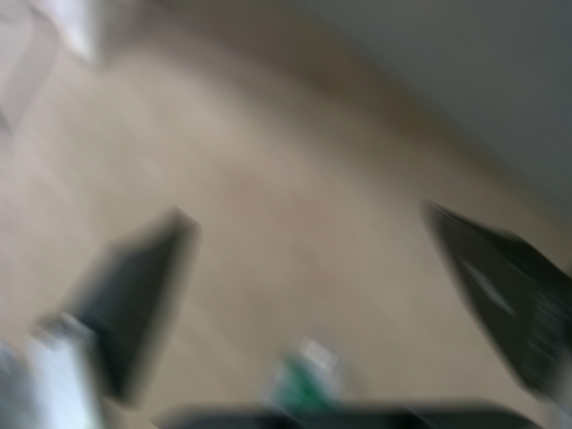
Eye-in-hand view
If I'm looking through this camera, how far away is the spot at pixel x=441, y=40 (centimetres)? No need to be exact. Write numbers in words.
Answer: Thirty-three centimetres
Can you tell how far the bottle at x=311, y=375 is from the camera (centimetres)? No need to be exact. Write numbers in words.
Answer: Twenty-eight centimetres
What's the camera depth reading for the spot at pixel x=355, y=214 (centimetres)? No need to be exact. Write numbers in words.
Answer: Thirty-nine centimetres
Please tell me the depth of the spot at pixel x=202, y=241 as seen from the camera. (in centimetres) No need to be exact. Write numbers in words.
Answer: Forty-three centimetres
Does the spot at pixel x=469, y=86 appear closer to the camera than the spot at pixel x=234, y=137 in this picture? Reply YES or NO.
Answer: YES
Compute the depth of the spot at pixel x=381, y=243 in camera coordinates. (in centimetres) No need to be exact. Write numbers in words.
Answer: Thirty-six centimetres
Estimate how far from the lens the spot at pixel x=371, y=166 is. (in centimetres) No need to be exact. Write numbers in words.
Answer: Forty-one centimetres
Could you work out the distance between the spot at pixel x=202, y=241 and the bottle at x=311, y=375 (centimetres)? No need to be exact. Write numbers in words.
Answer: Twenty-three centimetres
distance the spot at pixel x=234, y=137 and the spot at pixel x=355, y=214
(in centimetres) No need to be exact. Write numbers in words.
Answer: Twenty-three centimetres
